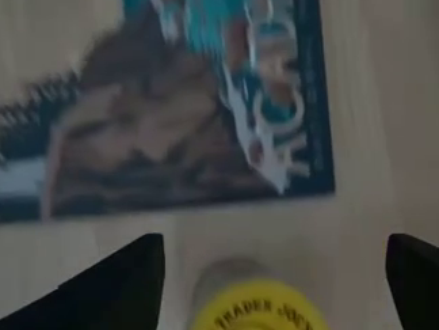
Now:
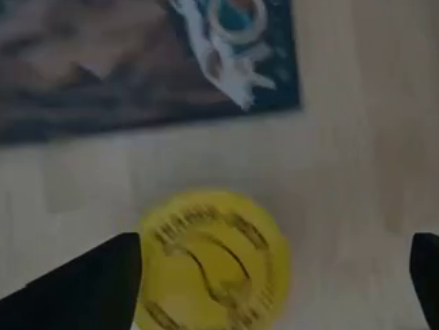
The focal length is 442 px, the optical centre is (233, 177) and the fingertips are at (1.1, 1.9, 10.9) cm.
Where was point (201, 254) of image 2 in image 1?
out of view
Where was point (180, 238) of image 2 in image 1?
[239, 325]
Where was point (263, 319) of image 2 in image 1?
out of view
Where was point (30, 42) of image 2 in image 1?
[96, 129]
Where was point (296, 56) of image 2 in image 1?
[331, 146]
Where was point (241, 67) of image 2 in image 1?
[281, 155]
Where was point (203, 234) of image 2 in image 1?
[259, 322]
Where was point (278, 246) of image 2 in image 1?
out of view
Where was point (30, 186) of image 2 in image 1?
[87, 256]
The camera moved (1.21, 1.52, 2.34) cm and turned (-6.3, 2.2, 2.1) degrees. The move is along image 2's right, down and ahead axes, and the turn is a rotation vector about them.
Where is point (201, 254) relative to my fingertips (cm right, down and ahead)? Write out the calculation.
Same point in image 1: out of view, so can't triangulate
Estimated depth ≈ 12.3 cm
Right of the camera = (x − centre x) × depth ÷ focal length = (201 − 233) × 12.3 ÷ 442 = -0.9 cm
Down from the camera = (y − centre y) × depth ÷ focal length = (254 − 177) × 12.3 ÷ 442 = 2.1 cm
Offset = (right, down, depth) − fingertips = (-0.9, 2.1, 12.3) − (1.1, 1.9, 10.9) = (-2.0, 0.2, 1.4) cm
Between the fingers? maybe
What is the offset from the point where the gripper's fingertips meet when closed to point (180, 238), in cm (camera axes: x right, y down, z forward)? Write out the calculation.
Same point in image 1: (239, 325)
Lens distortion: small
Corrected for the turn = (239, 325) rotated by (6.3, -2.2, -2.1) degrees = (226, 273)
Shift in x = 226 − 180 = 46 px
Pixels from centre = 226 − 233 = -7 px
Depth = (focal length × move right − pixels from centre × move ahead) ÷ shift = (442 × 1.21 − (-7) × 2.34) ÷ 46 = (534.82 − (-16.38)) ÷ 46 = 551.2 ÷ 46 = 12.0 cm
Right of the camera = (x − centre x) × depth ÷ focal length = (180 − 233) × 12.0 ÷ 442 = -1.4 cm
Down from the camera = (y − centre y) × depth ÷ focal length = (238 − 177) × 12.0 ÷ 442 = 1.7 cm
Offset = (right, down, depth) − fingertips = (-1.4, 1.7, 12.0) − (1.1, 1.9, 10.9) = (-2.5, -0.2, 1.1) cm
Between the fingers? maybe
